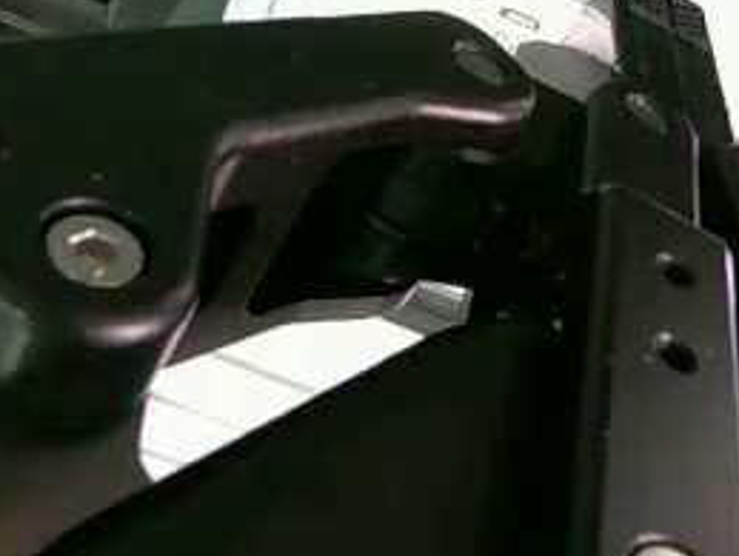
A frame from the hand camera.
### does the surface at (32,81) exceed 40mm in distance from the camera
Yes

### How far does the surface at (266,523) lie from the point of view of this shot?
7.1cm

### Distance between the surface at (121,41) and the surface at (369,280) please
3.2cm

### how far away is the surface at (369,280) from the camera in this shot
11.1cm

